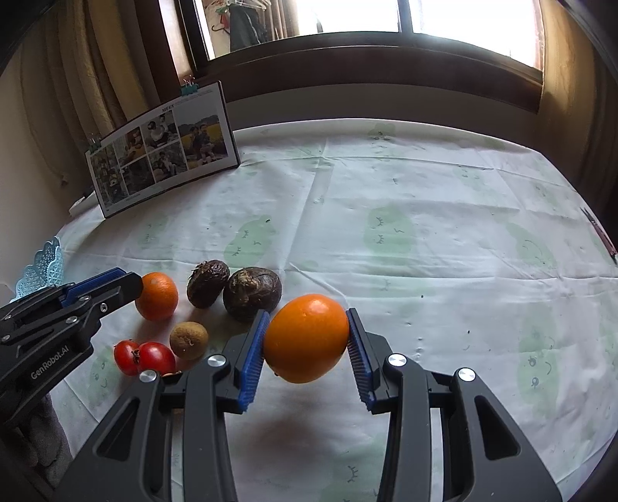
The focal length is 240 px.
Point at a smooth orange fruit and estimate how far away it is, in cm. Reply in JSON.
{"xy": [305, 338], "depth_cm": 9.1}
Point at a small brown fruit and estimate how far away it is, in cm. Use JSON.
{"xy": [209, 277], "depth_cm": 15.2}
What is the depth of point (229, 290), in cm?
14.8
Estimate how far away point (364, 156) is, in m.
0.286
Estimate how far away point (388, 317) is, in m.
0.140
